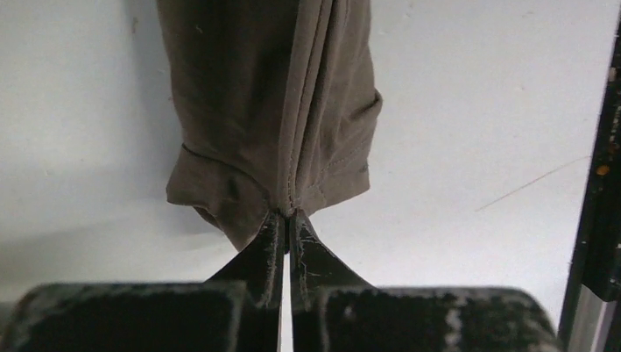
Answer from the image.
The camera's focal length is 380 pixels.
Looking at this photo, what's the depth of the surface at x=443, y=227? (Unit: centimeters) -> About 24 cm.
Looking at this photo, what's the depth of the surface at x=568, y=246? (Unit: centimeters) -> About 26 cm.
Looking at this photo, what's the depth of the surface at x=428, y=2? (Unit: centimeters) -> About 18 cm.
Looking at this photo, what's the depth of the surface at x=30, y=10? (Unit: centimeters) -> About 16 cm.
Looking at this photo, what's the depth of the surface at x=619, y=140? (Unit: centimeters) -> About 24 cm.
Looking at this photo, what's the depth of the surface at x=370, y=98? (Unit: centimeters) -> About 19 cm.
